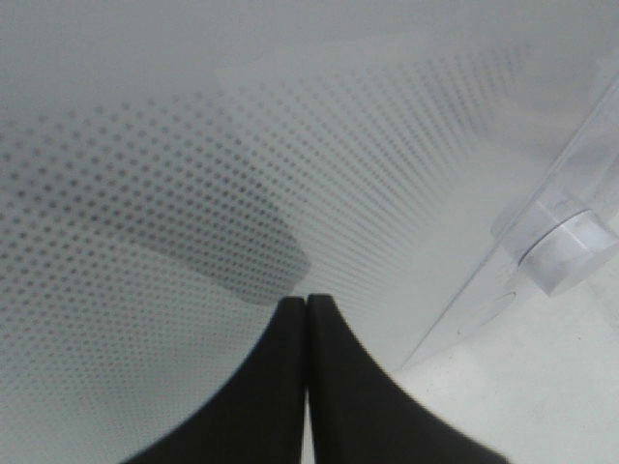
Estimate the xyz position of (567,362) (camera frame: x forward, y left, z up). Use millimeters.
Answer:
(328, -176, -103)

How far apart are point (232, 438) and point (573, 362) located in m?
0.33

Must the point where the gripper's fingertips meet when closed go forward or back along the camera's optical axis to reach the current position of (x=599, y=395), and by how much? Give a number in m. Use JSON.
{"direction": "forward", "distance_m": 0.192}

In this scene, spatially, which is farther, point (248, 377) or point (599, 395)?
point (599, 395)

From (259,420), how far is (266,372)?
0.01 meters

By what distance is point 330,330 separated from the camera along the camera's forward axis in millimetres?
96

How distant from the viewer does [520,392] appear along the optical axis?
0.31 meters

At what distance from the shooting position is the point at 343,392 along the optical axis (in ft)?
0.25

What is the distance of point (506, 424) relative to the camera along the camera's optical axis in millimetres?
299

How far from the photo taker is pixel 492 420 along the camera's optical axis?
0.30 m

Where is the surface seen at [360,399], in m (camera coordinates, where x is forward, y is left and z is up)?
(0.073, -0.008, -0.029)

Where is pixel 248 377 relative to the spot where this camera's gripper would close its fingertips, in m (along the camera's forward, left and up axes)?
(-0.040, 0.010, 0.004)

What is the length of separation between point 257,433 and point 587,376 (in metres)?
0.33

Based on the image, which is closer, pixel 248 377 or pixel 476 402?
pixel 248 377

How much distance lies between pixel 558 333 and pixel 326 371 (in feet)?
1.04

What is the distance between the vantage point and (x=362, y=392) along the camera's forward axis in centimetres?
7.5

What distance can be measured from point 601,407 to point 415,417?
1.019 feet

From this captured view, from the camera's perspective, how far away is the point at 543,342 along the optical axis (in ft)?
1.10

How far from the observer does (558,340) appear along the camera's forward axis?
1.106 feet

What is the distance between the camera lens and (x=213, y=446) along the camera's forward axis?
0.201 ft

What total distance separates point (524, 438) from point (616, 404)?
70 millimetres

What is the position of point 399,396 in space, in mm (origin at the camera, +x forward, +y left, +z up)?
(75, -14, -29)

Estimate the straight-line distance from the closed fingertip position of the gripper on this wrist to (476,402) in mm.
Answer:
233
